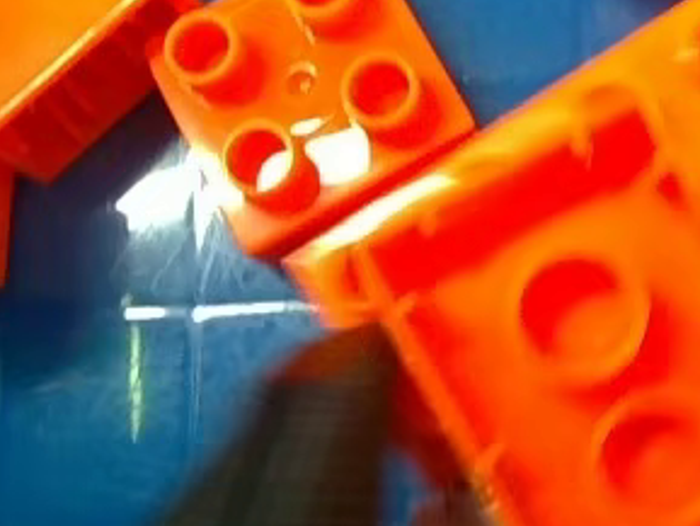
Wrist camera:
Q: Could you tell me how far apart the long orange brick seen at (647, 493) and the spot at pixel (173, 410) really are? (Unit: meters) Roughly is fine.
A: 0.06 metres
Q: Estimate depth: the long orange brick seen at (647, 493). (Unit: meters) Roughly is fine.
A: 0.08 metres
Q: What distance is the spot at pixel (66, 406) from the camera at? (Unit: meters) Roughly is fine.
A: 0.13 metres
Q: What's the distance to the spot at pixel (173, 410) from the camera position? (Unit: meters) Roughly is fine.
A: 0.12 metres
